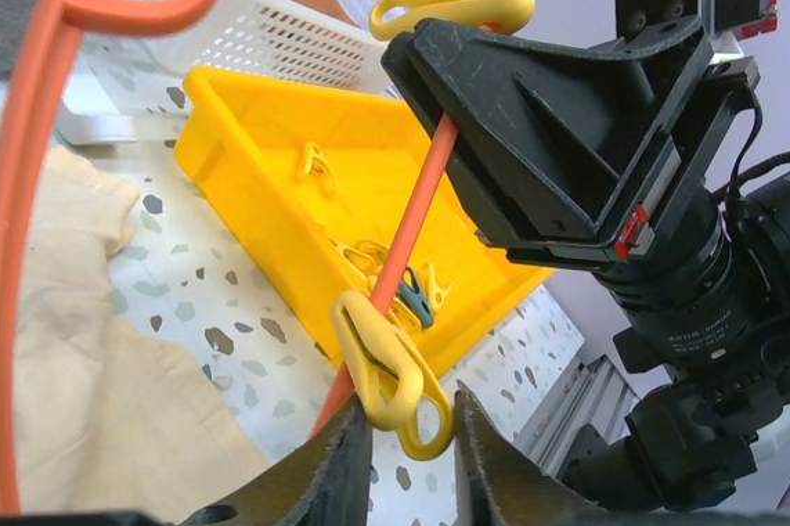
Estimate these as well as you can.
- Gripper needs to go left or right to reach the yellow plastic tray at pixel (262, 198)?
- Going by the photo, left.
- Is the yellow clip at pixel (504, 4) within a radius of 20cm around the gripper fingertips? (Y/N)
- Y.
